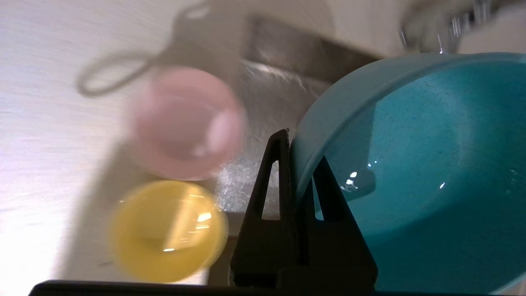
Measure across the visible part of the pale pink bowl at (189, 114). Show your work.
Real size ~ 13.3 cm
Opposite edges: (182, 179), (195, 68)
Size in the image = sqrt((195 - 182)**2 + (179 - 68)**2) = 112 px
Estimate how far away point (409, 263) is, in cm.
16.0
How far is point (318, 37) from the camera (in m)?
0.404
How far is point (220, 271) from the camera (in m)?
0.370
